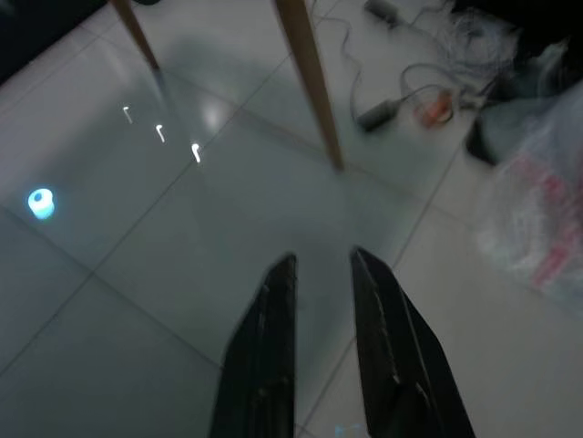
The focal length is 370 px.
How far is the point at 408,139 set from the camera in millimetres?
954

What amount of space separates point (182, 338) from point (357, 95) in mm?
761

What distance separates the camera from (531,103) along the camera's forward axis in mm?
947

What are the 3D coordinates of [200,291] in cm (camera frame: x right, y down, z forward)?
(-20.5, 15.9, 80.8)

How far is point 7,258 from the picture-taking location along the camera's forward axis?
84.2 cm

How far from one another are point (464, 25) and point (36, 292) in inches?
53.94

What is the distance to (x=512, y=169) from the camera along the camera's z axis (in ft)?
2.800

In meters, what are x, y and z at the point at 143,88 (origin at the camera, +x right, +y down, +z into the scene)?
(-0.414, -0.353, 1.010)

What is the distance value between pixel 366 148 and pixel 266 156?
0.833ft

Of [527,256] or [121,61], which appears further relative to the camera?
[121,61]

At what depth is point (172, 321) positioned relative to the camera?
2.610 feet

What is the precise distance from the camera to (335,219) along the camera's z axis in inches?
33.45

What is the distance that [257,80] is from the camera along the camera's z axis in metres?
1.037

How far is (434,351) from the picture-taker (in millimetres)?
73

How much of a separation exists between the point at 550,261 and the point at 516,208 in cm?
12.8

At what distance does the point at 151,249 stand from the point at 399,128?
685 millimetres

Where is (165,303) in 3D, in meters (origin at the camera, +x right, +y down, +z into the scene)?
(-0.283, 0.186, 0.808)

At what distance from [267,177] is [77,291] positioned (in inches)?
19.59

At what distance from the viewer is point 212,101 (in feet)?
3.275
